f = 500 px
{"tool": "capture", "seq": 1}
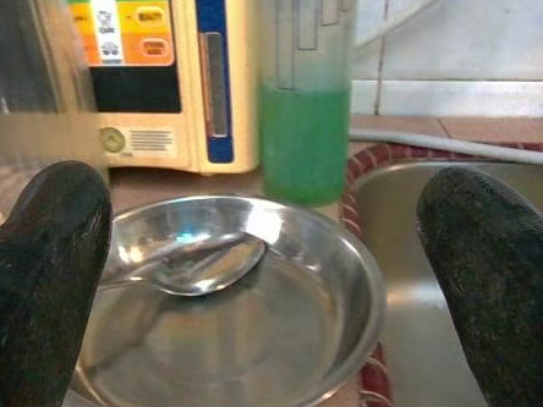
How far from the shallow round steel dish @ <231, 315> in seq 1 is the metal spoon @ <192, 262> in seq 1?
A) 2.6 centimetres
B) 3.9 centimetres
B)
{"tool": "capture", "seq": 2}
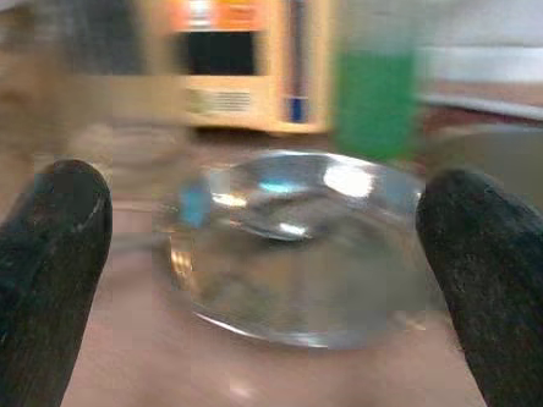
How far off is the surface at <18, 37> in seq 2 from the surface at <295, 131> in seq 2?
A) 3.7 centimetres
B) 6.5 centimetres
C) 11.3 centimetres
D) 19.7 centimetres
D)
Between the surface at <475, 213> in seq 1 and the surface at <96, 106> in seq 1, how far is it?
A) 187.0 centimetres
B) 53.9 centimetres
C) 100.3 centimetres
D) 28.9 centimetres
D)
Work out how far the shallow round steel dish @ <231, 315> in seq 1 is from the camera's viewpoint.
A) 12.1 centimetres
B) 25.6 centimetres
B)
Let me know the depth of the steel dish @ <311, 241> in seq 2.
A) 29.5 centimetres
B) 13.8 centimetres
A)
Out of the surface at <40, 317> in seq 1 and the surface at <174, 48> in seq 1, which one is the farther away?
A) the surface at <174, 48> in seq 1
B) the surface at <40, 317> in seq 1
A)
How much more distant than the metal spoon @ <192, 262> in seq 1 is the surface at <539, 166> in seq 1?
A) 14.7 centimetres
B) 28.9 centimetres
A)
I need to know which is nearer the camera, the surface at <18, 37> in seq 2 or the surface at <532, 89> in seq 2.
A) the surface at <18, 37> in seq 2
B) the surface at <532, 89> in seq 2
A)
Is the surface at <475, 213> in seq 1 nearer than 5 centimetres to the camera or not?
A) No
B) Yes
A)
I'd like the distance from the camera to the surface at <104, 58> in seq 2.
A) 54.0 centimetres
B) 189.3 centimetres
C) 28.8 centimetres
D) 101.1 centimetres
C)
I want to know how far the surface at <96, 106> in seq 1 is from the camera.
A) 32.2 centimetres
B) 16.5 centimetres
A)
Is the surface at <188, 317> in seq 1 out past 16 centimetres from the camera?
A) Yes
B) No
A)
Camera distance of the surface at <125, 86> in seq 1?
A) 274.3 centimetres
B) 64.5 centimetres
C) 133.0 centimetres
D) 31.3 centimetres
D)
